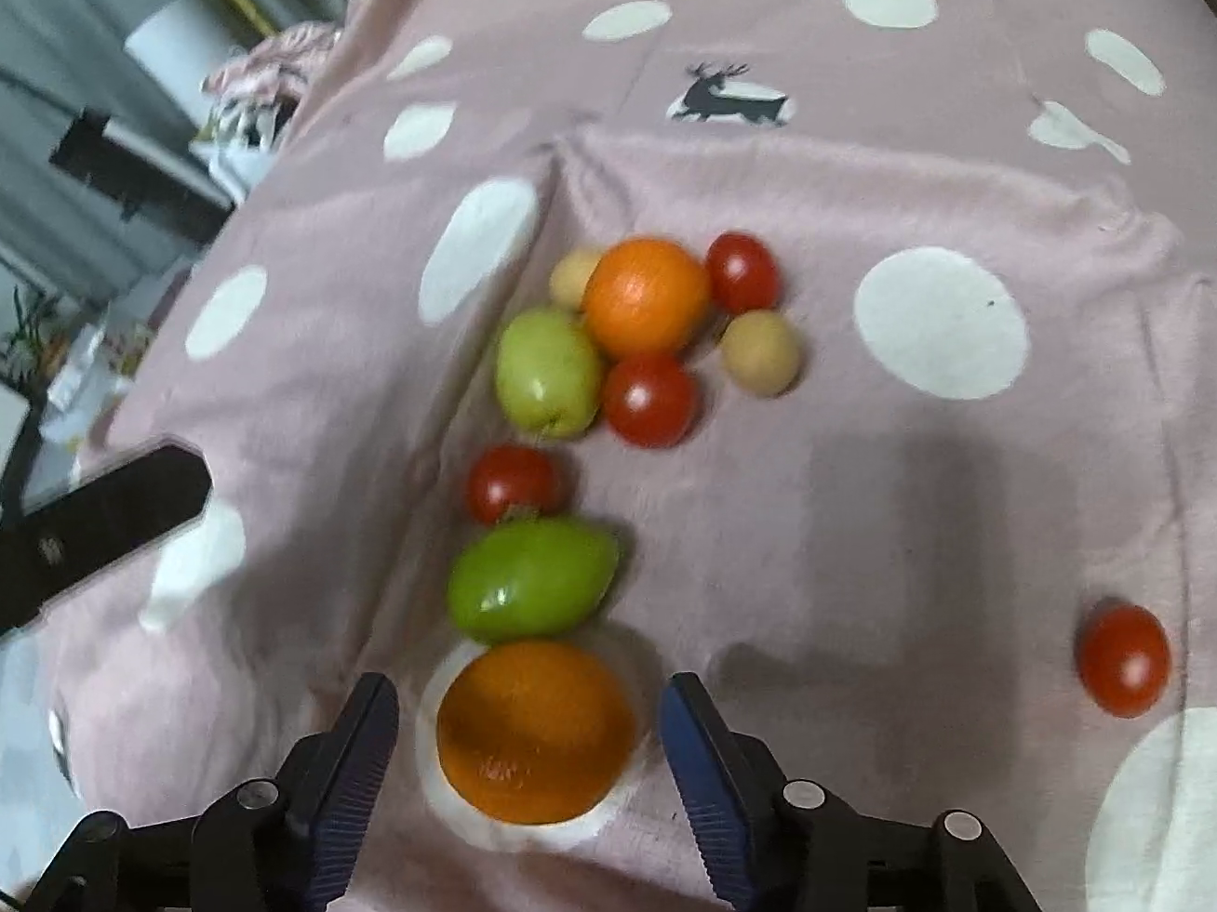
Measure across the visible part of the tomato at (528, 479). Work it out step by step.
Real span ~ 3.0 cm
Edges: (465, 490), (566, 473)
Span in pixels = sqrt((566 - 465)**2 + (490 - 473)**2) = 102 px
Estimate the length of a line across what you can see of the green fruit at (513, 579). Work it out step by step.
Real span ~ 4.6 cm
Edges: (447, 587), (619, 568)
Span in pixels = sqrt((619 - 447)**2 + (587 - 568)**2) = 173 px
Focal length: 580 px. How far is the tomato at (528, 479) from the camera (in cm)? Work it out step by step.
Depth = focal length * real span / span in pixels = 580 * 3.0 / 102 = 17.1 cm
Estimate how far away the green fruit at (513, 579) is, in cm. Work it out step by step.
Depth = focal length * real span / span in pixels = 580 * 4.6 / 173 = 15.4 cm
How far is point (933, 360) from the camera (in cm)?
14.6
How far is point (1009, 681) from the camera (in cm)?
10.7
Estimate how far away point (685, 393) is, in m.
0.157
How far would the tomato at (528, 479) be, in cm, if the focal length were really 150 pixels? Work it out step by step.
Depth = focal length * real span / span in pixels = 150 * 3.0 / 102 = 4.4 cm
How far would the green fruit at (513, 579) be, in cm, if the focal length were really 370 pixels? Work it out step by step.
Depth = focal length * real span / span in pixels = 370 * 4.6 / 173 = 9.8 cm
